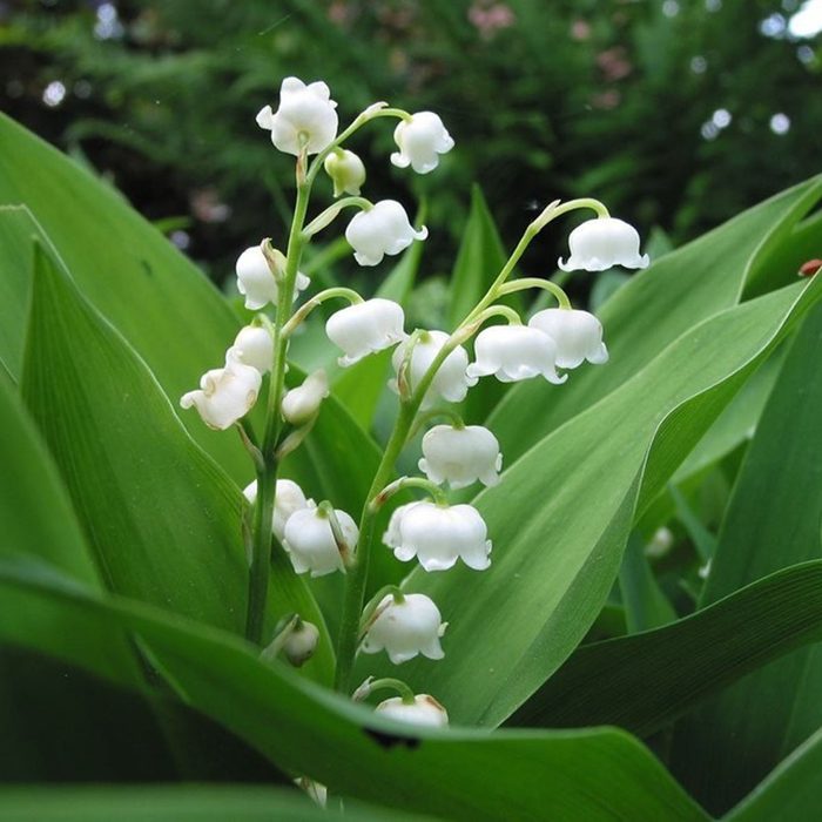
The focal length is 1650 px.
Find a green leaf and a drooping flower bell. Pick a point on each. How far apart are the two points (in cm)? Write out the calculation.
Green leaf: pixel (139, 472), depth ≈ 13.9 cm
Drooping flower bell: pixel (439, 536), depth ≈ 13.9 cm
Gap in the image plane ≈ 2.6 cm
Depth gap = 13.9 - 13.9 = 0.0 cm
Straight-line distance = √(gap in the image plane² + depth gap²) = √(2.6² + 0.0²) = 2.6 cm
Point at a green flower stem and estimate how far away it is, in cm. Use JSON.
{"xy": [274, 423], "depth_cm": 14.0}
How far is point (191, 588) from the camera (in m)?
0.142
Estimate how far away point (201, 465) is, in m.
0.141
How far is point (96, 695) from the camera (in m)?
0.113
